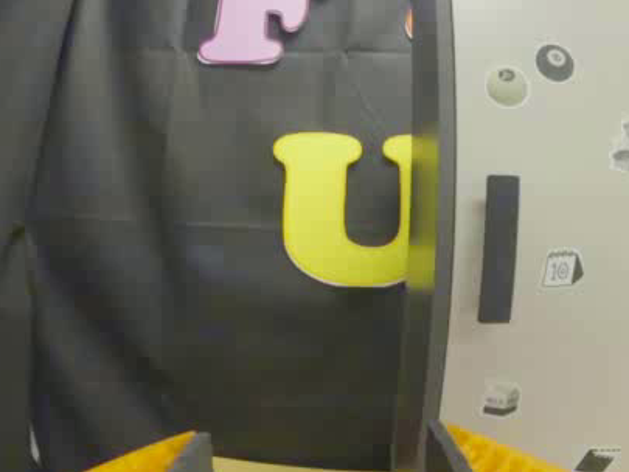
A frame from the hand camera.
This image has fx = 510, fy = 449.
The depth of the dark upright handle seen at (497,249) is 398 mm.
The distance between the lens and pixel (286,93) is 976 mm.
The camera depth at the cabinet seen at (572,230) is 403 mm.
